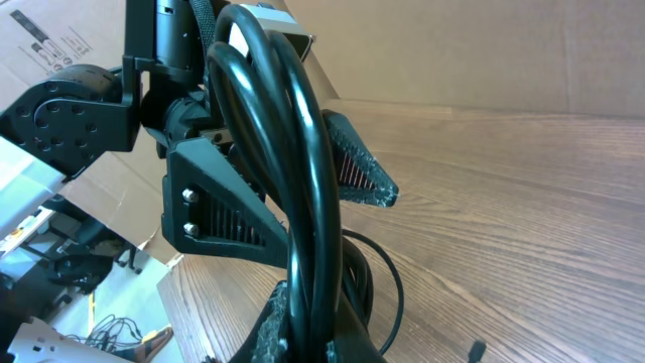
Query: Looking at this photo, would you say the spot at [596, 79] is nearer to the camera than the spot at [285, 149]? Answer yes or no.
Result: No.
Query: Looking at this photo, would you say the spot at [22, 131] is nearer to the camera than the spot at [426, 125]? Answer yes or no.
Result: Yes.
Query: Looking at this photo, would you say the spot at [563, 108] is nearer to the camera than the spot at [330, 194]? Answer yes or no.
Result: No.
